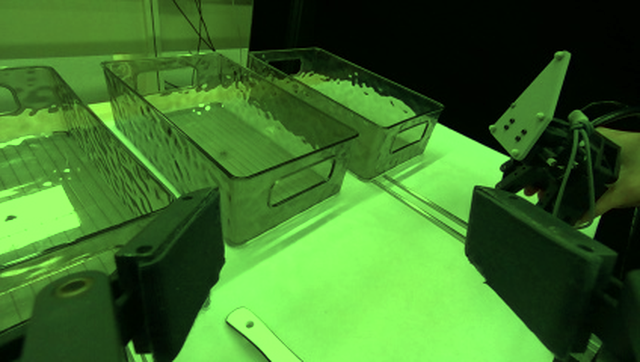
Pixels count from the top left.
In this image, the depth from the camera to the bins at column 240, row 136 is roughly four hundred thirty-three millimetres.
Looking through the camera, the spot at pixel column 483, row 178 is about four hundred seventy millimetres away.
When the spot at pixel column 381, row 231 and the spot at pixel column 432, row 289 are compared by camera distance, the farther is the spot at pixel column 381, row 231.
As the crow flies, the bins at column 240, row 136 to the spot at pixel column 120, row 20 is one thousand five millimetres.
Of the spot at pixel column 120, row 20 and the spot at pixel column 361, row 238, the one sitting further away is the spot at pixel column 120, row 20.
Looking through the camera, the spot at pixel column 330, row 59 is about five hundred seventy-five millimetres away.
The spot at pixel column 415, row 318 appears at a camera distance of two hundred sixty-two millimetres.
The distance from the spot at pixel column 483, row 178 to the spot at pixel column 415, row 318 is two hundred eighty-six millimetres.
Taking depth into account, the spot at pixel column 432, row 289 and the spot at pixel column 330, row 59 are four hundred twenty-nine millimetres apart.
